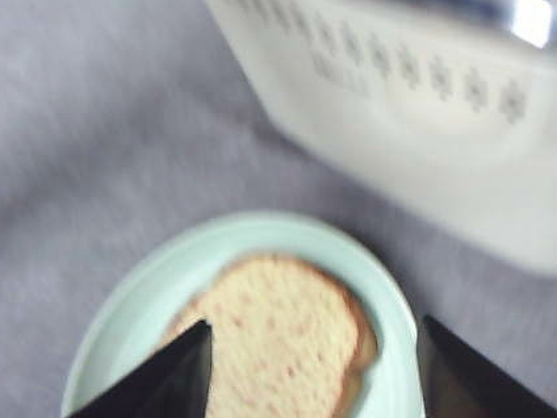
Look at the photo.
Question: Up or down from the gripper's aim in the wrist cam: how far to the toaster seen at (445, 130)? Answer in centimetres. Return JSON. Count down as positive.
Answer: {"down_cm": -1.0}

Question: Compare the bread seen at (275, 370) and the plate seen at (145, 301): which is nearer the fingertips? Return JSON.
Answer: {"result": "bread"}

Question: How far forward, along the gripper's axis, is the toaster seen at (445, 130) from the tips of the jaws? Answer in centimetres. Return JSON.
Answer: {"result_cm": 12.9}

